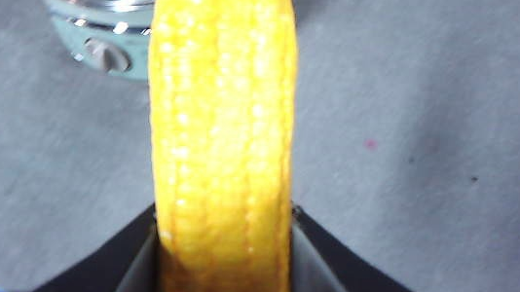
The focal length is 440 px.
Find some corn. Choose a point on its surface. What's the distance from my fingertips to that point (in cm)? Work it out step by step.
Where the fingertips would meet: at (229, 213), depth ≈ 13.4 cm
Corn: at (222, 112), depth ≈ 9.6 cm
Forward = object depth - fingertip depth = 9.6 - 13.4 = -3.8 cm
Right of the fingertips ≈ -0.1 cm
Down from the fingertips ≈ -3.0 cm
Total distance = √(forward² + right² + down²) = √((-3.8)² + (-0.1)² + (-3.0)²) = 4.8 cm
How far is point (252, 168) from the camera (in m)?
0.098
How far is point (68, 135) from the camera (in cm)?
44.5
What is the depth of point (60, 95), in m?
0.466
